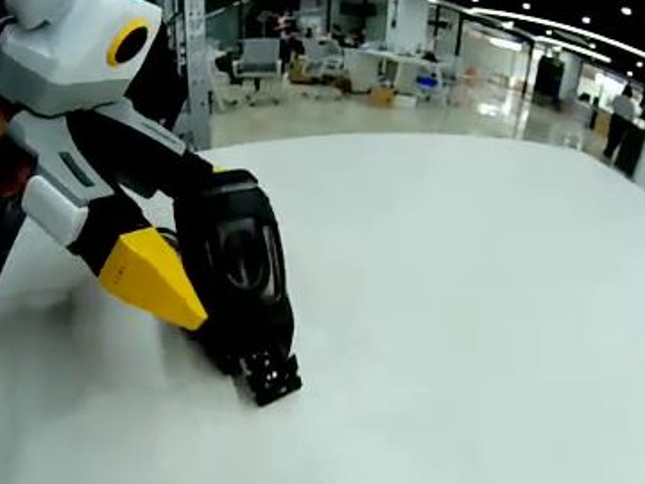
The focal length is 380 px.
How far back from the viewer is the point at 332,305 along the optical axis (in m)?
0.234

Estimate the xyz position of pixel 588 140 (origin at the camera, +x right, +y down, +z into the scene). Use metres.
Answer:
(3.660, -1.638, 4.246)

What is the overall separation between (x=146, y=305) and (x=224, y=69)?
15.455 feet

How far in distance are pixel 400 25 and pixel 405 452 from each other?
19.179 feet

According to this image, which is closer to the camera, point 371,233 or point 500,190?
point 371,233

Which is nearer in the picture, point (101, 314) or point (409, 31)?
point (101, 314)

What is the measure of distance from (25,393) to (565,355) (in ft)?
1.117

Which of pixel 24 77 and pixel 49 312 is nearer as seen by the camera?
pixel 24 77

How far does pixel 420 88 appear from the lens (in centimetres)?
446.0

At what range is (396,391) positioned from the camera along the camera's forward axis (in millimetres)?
179

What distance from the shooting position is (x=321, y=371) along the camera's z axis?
0.188 m

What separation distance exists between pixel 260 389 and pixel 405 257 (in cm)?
16.2

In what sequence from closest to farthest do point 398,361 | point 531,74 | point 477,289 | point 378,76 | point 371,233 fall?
point 398,361
point 477,289
point 371,233
point 378,76
point 531,74

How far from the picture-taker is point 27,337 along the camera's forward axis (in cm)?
19.5

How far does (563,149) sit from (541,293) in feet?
2.338

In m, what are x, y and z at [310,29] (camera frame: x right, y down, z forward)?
(-0.130, -3.158, 4.954)

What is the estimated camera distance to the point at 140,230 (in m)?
0.145

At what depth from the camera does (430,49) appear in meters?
4.939

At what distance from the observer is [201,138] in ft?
3.163

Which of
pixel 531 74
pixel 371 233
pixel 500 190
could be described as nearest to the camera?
pixel 371 233

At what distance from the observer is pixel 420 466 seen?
5.64 inches

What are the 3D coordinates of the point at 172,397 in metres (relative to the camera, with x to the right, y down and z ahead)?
(-0.076, 0.075, 0.168)

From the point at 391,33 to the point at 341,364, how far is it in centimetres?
574.1
